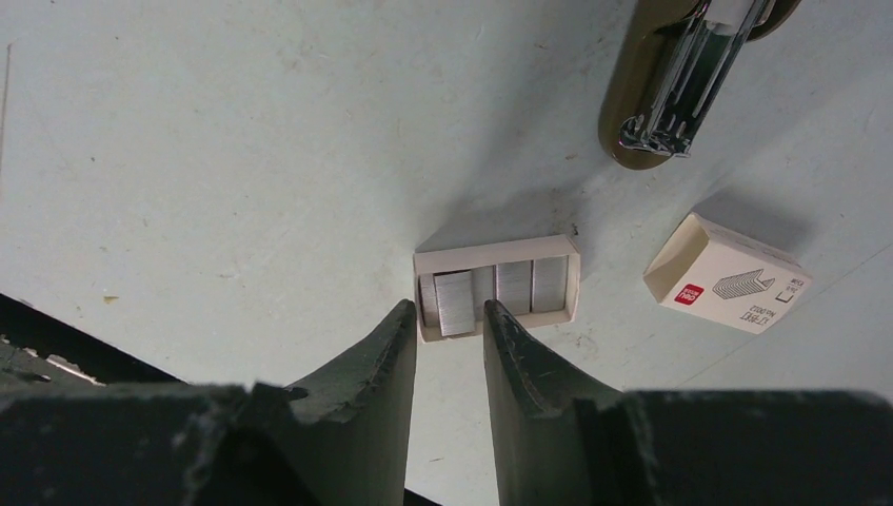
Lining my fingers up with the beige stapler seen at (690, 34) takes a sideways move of 6 centimeters right.
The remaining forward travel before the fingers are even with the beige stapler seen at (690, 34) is 3 centimeters.
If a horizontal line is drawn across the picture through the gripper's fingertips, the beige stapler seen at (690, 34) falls above it.
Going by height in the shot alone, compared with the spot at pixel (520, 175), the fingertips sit lower.
